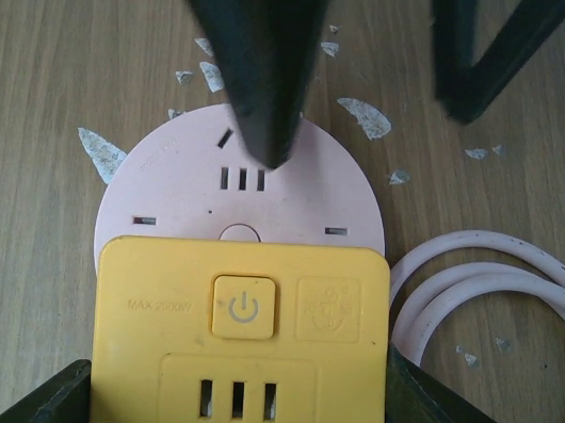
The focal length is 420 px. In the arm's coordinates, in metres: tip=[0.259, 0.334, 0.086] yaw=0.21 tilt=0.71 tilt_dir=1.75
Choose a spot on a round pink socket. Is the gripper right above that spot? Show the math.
Round pink socket: at (190, 181)
Spot straight below the gripper: (235, 379)
Offset right in the picture ~ -0.014 m
Offset up in the picture ~ 0.062 m
Picture right, in the arm's axes = (cos(yaw), sin(yaw)) = (cos(0.21), sin(0.21)) = (0.978, 0.208)
Picture up, in the arm's axes = (-sin(yaw), cos(yaw)) = (-0.208, 0.978)
Move = offset right * picture right + offset up * picture up = -0.014 * (0.978, 0.208) + 0.062 * (-0.208, 0.978) = (-0.027, 0.058) m
New position = tip + move = (0.259, 0.334) + (-0.027, 0.058) = (0.232, 0.392) m
Length of the move = sqrt((-0.027)**2 + 0.058**2) = 0.064 m
Lined up (within 0.02 m)? 0.064 >= 0.02, so no
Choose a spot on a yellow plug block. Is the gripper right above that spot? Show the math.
Yellow plug block: at (265, 400)
Spot straight below the gripper: (235, 379)
Offset right in the picture ~ 0.005 m
Offset up in the picture ~ -0.003 m
Picture right, in the arm's axes = (cos(yaw), sin(yaw)) = (cos(0.21), sin(0.21)) = (0.978, 0.208)
Picture up, in the arm's axes = (-sin(yaw), cos(yaw)) = (-0.208, 0.978)
Move = offset right * picture right + offset up * picture up = 0.005 * (0.978, 0.208) + (-0.003) * (-0.208, 0.978) = (0.006, -0.002) m
New position = tip + move = (0.259, 0.334) + (0.006, -0.002) = (0.265, 0.332) m
Length of the move = sqrt(0.006**2 + (-0.002)**2) = 0.006 m
Lined up (within 0.02 m)? 0.006 < 0.02, so yes
